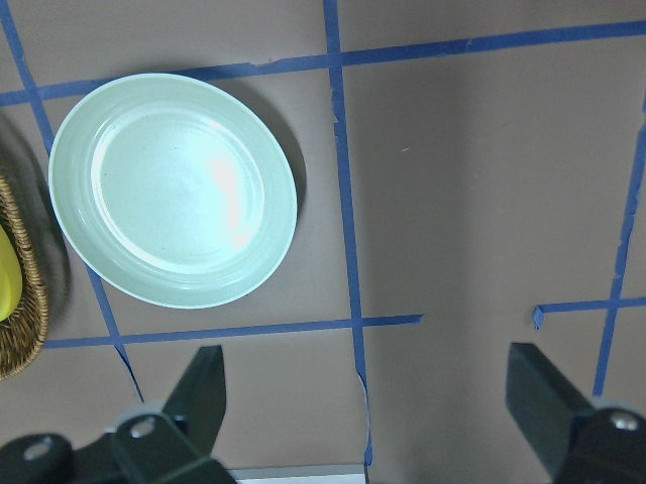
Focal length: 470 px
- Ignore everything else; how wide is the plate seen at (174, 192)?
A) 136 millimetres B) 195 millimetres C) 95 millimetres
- B) 195 millimetres
